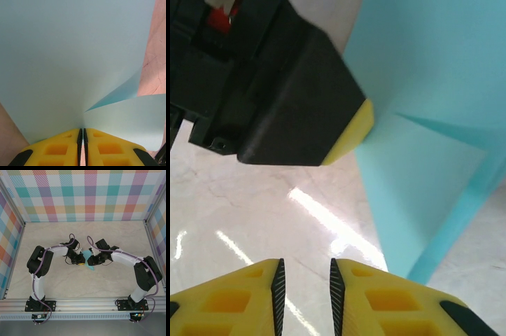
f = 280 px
fingertips → the paper at x=432, y=105 ... 10 centimetres
